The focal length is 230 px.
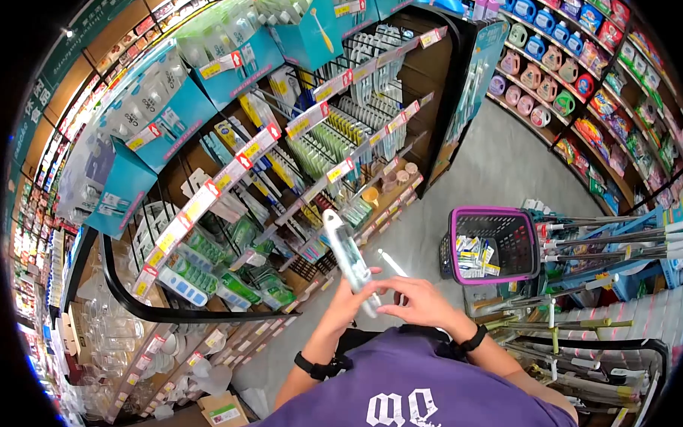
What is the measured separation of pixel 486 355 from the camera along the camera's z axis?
0.306m

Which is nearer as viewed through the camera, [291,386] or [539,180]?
[291,386]

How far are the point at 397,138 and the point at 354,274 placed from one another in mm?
694

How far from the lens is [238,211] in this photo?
0.632 metres

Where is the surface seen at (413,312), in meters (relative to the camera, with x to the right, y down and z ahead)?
(0.127, 0.175, 0.370)

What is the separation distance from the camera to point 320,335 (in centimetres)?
37.6

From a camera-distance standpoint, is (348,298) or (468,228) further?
(468,228)

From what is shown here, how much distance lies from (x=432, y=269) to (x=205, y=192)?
60.39 inches

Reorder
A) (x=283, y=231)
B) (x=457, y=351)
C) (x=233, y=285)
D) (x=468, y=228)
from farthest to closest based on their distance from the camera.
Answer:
1. (x=468, y=228)
2. (x=283, y=231)
3. (x=233, y=285)
4. (x=457, y=351)

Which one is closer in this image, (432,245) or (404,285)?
(404,285)

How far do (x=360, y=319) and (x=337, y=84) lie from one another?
1.478 m

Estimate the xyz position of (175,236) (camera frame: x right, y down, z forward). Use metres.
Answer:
(-0.328, 0.040, 0.369)

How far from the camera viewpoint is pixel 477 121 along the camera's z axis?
203.1 cm

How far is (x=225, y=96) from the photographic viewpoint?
0.458 m

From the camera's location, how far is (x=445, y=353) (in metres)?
0.361

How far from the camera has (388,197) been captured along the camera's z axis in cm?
135.0

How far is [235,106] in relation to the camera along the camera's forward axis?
596mm

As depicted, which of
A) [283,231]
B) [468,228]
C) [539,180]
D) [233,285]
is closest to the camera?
[233,285]

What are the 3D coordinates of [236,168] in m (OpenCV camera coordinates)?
(-0.203, -0.088, 0.409)

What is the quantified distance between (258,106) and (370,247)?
1208 millimetres

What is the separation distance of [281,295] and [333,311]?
74.8 centimetres

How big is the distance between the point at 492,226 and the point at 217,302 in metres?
1.661

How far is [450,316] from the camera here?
359 mm
